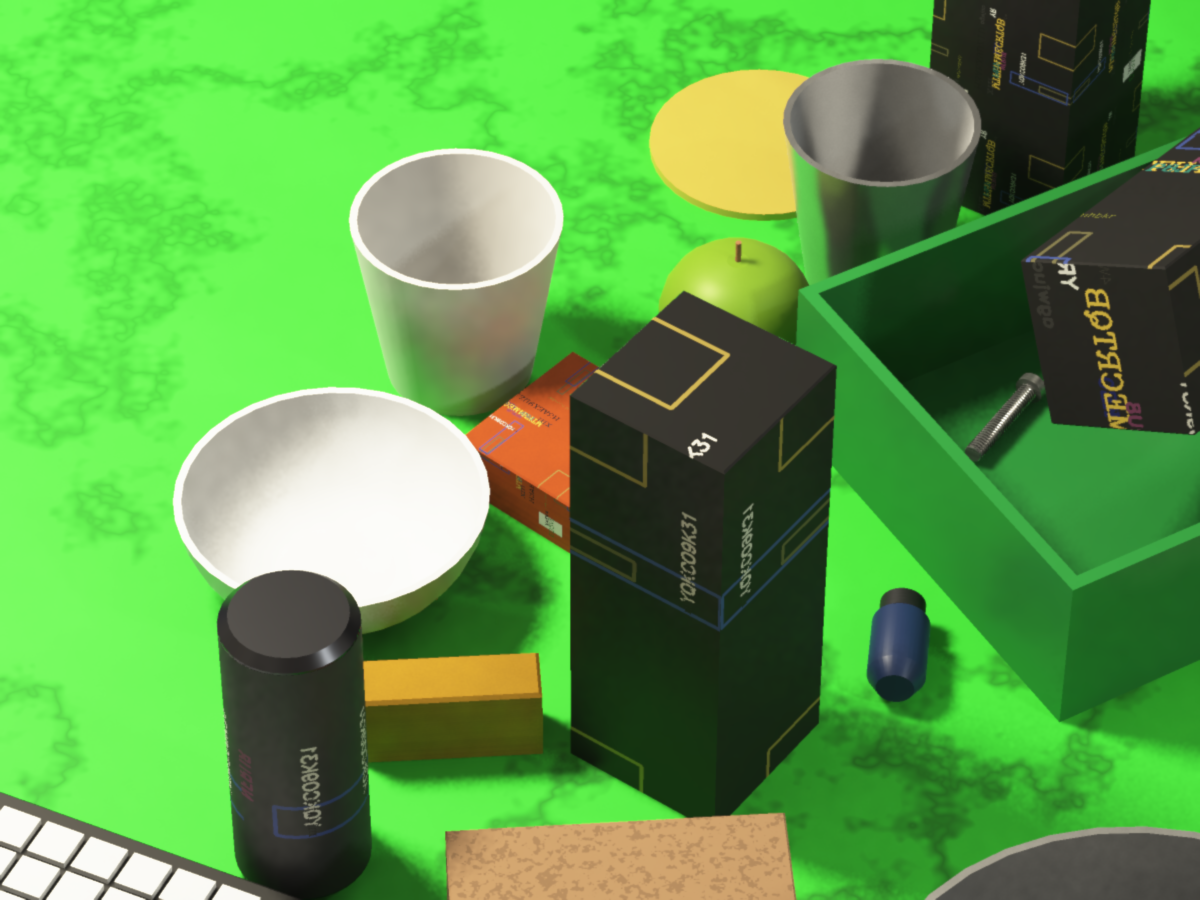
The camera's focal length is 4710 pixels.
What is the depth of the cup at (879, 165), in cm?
200.0
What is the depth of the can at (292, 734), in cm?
173.7
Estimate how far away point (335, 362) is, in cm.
202.1
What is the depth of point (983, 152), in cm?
206.6
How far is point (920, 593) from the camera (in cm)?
192.2
